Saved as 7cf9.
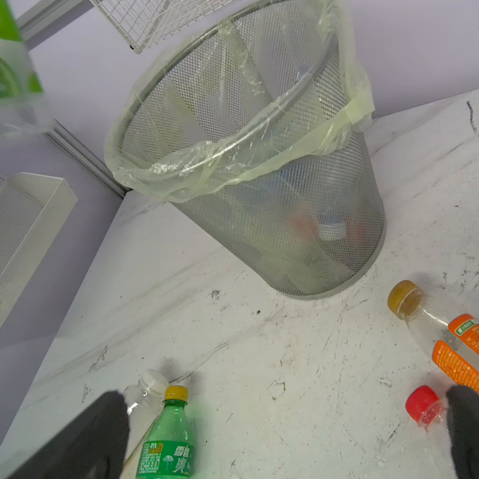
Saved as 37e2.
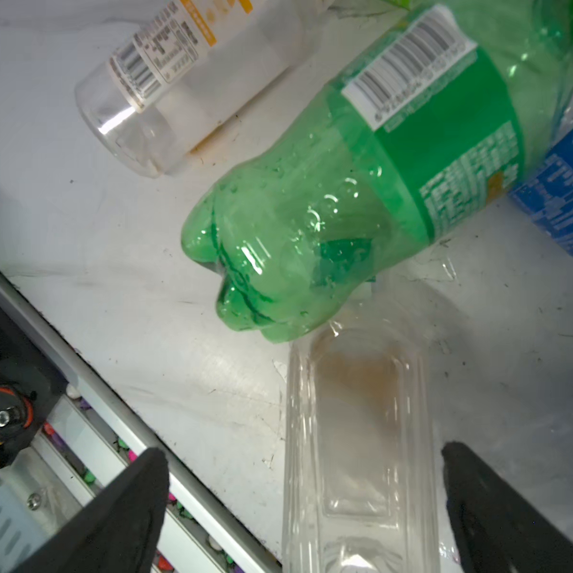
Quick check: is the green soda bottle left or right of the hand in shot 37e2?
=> Right
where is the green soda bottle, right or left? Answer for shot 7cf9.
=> Left
